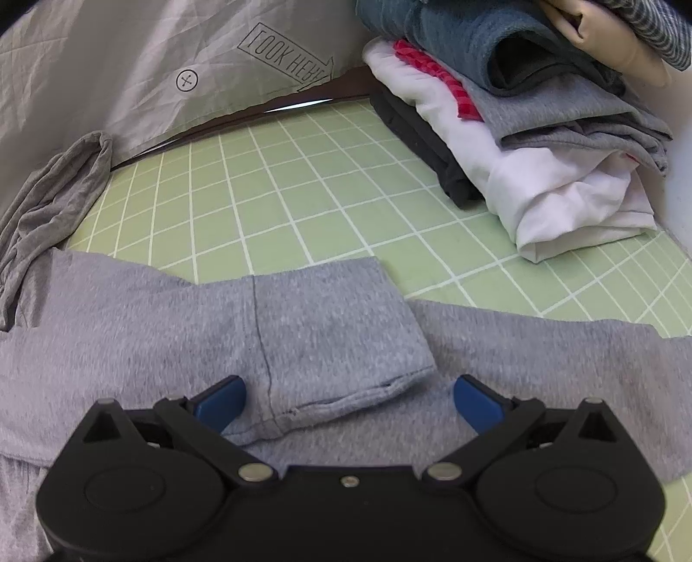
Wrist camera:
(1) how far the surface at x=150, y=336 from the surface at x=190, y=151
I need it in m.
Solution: approximately 0.264 metres
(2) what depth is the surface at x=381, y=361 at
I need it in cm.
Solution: approximately 13.7 centimetres
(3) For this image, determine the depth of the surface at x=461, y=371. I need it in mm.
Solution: approximately 149 millimetres
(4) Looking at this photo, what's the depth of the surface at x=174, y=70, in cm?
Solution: approximately 24.4 centimetres
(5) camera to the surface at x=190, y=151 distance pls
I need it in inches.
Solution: approximately 12.3 inches
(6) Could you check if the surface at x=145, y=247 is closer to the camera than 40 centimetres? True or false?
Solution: true
